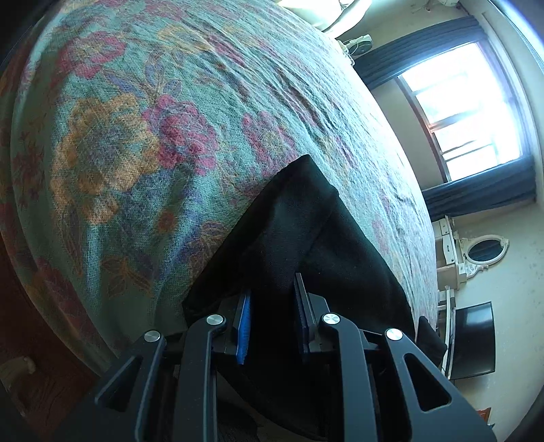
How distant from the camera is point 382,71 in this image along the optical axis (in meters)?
2.050

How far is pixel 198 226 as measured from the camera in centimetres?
12.0

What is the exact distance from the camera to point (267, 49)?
26.9 cm

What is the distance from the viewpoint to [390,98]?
7.849 ft

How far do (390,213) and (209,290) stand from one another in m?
0.457

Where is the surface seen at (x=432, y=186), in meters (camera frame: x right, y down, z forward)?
(2.774, -0.716, 2.769)

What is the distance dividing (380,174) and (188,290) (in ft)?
1.678

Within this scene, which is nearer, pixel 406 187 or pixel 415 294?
pixel 415 294

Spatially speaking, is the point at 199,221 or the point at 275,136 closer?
the point at 199,221

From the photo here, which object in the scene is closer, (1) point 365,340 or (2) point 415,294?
(1) point 365,340

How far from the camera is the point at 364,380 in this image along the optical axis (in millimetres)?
43

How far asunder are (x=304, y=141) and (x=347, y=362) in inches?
9.47

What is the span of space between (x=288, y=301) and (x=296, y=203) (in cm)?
8.2

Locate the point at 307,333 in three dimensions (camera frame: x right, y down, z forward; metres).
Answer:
(0.013, 0.039, 0.069)

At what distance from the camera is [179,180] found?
0.115 m

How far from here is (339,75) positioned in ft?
1.963

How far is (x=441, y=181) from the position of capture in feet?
8.650

